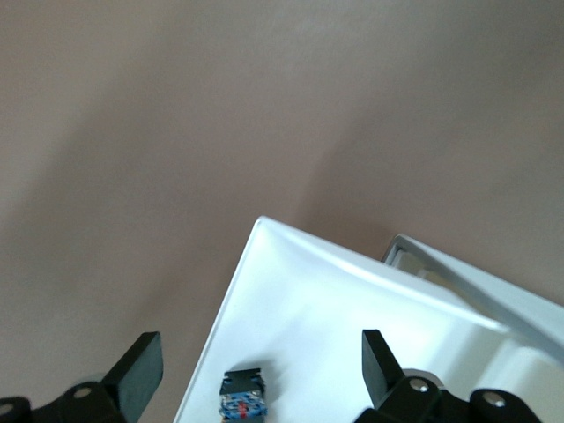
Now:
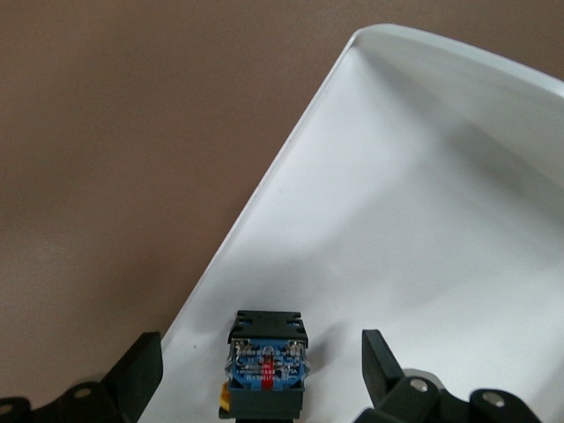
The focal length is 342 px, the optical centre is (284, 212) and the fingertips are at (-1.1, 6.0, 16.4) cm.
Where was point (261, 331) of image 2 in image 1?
[236, 386]
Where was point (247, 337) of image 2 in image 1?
[228, 392]
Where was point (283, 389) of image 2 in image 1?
[252, 417]
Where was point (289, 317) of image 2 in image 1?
[253, 373]
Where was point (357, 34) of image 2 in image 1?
[260, 218]
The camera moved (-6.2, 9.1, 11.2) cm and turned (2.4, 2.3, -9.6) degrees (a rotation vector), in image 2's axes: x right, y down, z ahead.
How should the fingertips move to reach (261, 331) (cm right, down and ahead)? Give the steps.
Same point in image 1: (236, 386)
Lens distortion: small
With the camera's turn undone = (236, 386) rotated by (-2.4, -2.3, 9.6) degrees = (190, 394)
Parallax in x = 190 − 261 = -71 px
Pixels from centre = 190 − 284 = -94 px
Depth = (focal length × move right − pixels from centre × move ahead) / parallax = (342 × (-6.2) − (-94) × 11.2) / (-71) = (-2120.4 − (-1052.8)) / (-71) = -1067.6 / (-71) = 15.0 cm
Right of the camera = (x − centre x) × depth / focal length = (261 − 284) × 15.0 / 342 = -1.0 cm
Down from the camera = (y − centre y) × depth / focal length = (331 − 212) × 15.0 / 342 = 5.2 cm
From the fingertips = (right, down, depth) − fingertips = (-1.0, 5.2, 15.0) − (-1.1, 6.0, 16.4) = (0.1, -0.8, -1.4) cm
Between the fingers? yes
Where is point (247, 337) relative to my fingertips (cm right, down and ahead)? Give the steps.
Same point in image 1: (228, 392)
Lens distortion: small
With the camera's turn undone = (228, 392) rotated by (-2.4, -2.3, 9.6) degrees = (181, 399)
Parallax in x = 181 − 247 = -66 px
Pixels from centre = 181 − 284 = -103 px
Depth = (focal length × move right − pixels from centre × move ahead) / parallax = (342 × (-6.2) − (-103) × 11.2) / (-66) = (-2120.4 − (-1153.6)) / (-66) = -966.8 / (-66) = 14.6 cm
Right of the camera = (x − centre x) × depth / focal length = (247 − 284) × 14.6 / 342 = -1.6 cm
Down from the camera = (y − centre y) × depth / focal length = (337 − 212) × 14.6 / 342 = 5.3 cm
From the fingertips = (right, down, depth) − fingertips = (-1.6, 5.3, 14.6) − (-1.1, 6.0, 16.4) = (-0.5, -0.7, -1.8) cm
Between the fingers? yes
